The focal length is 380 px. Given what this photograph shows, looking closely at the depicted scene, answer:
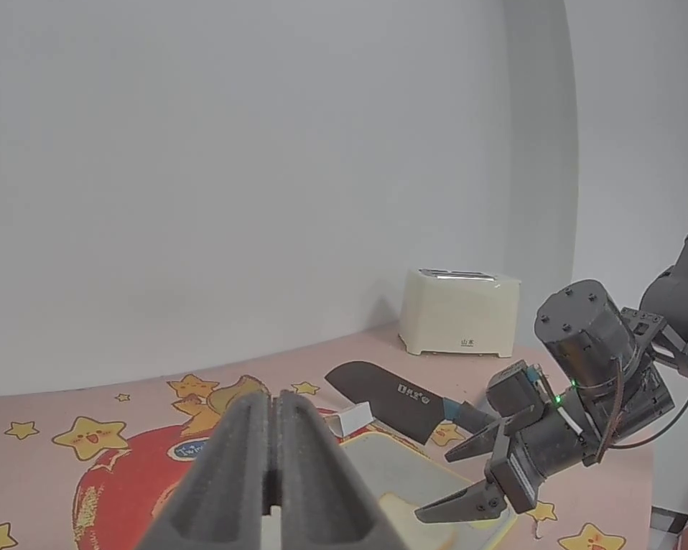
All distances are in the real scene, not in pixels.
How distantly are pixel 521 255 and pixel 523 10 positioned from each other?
1.135 m

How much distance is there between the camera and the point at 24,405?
34.6cm

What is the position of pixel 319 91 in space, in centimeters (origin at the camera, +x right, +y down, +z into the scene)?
(-3.8, -34.9, 66.2)

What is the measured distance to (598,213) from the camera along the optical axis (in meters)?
1.270

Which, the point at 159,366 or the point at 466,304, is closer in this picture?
the point at 159,366

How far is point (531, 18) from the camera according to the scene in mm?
1432

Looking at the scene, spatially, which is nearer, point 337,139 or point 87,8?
point 87,8

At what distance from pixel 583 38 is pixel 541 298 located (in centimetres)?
105.0

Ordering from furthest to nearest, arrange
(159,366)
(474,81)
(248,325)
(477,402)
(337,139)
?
(474,81), (337,139), (248,325), (477,402), (159,366)

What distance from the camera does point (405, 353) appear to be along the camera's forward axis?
2.530ft

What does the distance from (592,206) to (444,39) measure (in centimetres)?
80.5

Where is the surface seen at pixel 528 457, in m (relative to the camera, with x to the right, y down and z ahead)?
(0.139, 0.137, 0.264)

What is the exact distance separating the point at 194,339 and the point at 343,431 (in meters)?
0.266

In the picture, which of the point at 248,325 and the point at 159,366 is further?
the point at 248,325

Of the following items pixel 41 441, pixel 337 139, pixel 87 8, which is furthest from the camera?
pixel 337 139

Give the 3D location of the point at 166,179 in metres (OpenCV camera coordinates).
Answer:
(-0.245, -0.129, 0.469)

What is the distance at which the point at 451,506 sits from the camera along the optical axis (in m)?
0.270

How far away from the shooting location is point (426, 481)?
14.97 inches

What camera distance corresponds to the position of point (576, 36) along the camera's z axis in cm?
121.0

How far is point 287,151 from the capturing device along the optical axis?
24.70 inches

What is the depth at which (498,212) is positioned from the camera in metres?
1.505

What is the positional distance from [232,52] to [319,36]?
0.221 m

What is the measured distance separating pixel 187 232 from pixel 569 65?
1.708 meters
